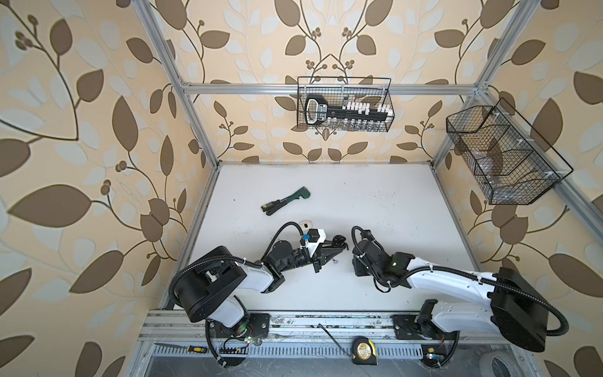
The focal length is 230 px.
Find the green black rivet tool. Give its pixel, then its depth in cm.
(303, 193), 108.6 cm
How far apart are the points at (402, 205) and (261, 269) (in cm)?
72.1
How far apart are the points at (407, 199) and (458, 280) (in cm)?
63.1
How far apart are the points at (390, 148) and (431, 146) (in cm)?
21.0
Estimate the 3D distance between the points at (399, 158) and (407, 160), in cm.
5.2
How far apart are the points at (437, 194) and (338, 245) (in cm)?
65.5
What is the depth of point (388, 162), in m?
1.266
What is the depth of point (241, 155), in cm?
123.8
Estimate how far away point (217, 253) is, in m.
0.508
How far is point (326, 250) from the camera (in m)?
0.714
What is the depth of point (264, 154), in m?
1.221
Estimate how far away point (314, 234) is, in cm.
66.0
